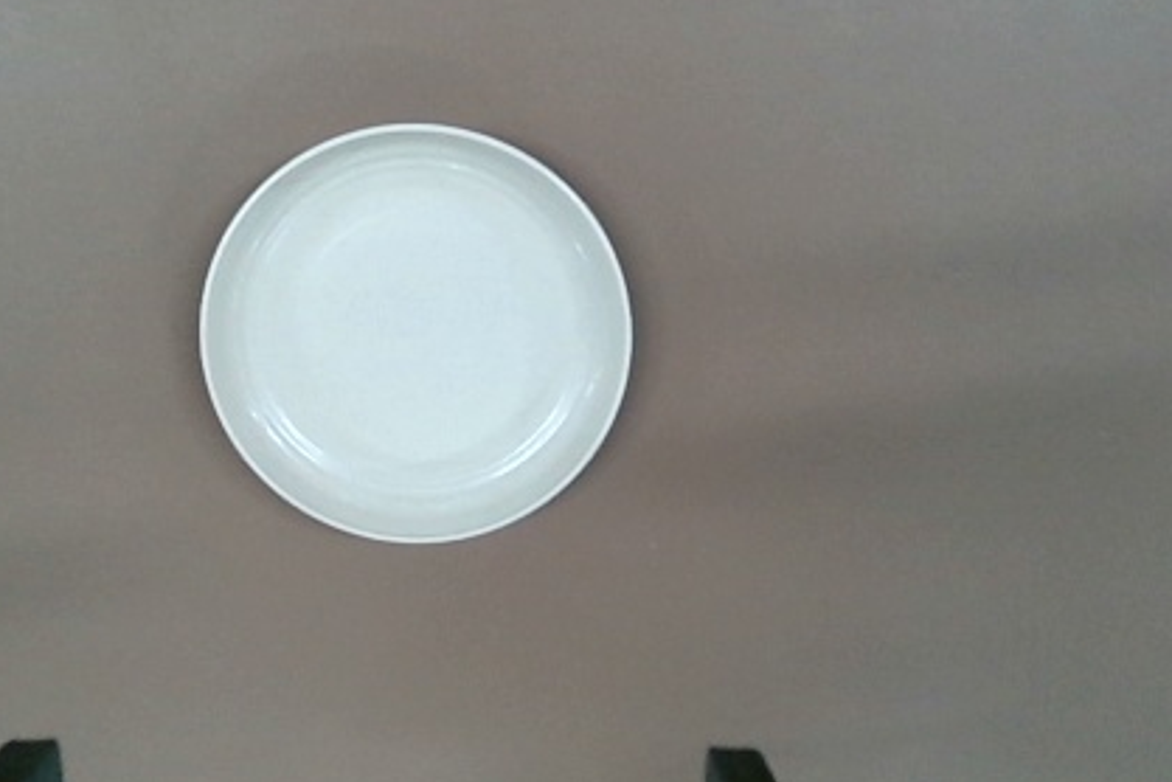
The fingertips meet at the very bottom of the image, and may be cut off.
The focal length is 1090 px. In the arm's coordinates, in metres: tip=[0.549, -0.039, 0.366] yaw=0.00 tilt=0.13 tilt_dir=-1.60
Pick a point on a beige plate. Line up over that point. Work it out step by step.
Beige plate: pixel (414, 333)
Spot straight below the gripper: (436, 317)
Error right in the image ≈ -0.011 m
Error up in the image ≈ -0.007 m
Image right, in the arm's axes = (cos(yaw), sin(yaw)) = (cos(0.00), sin(0.00)) = (1.000, 0.000)
Image up, in the arm's axes = (-sin(yaw), cos(yaw)) = (0.000, 1.000)
Move = error right × image right + error up × image up = -0.011 × (1.000, 0.000) + (-0.007) × (0.000, 1.000) = (-0.011, -0.007) m
New position = tip + move = (0.549, -0.039) + (-0.011, -0.007) = (0.538, -0.046) m
Length of the move = √((-0.011)² + (-0.007)²) = 0.013 m
Lined up to begin with (within 0.02 m)? 0.013 < 0.02, so yes
